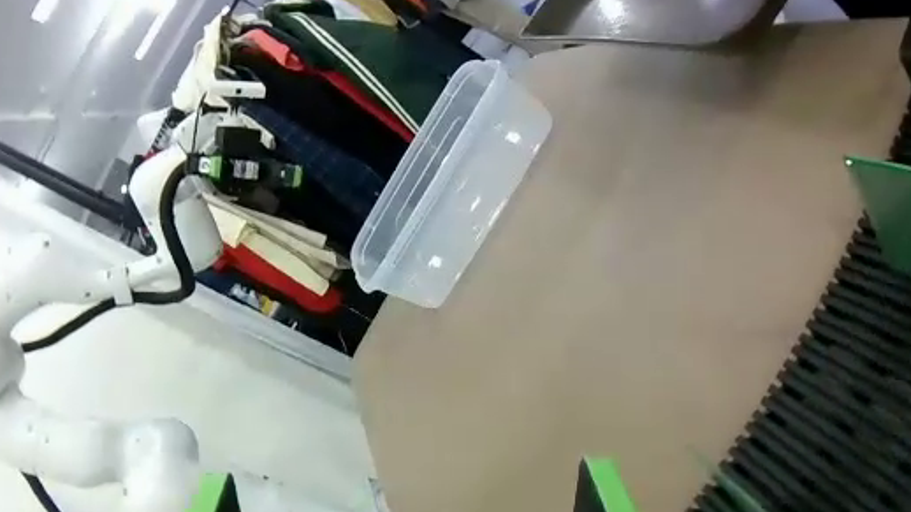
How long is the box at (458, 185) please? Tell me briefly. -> The overall length of the box at (458, 185) works out to 11.7in.
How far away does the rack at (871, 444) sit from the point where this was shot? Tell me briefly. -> The distance between the lens and the rack at (871, 444) is 8.8in.
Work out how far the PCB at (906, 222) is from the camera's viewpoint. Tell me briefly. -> From the lens, the PCB at (906, 222) is about 8.3in away.
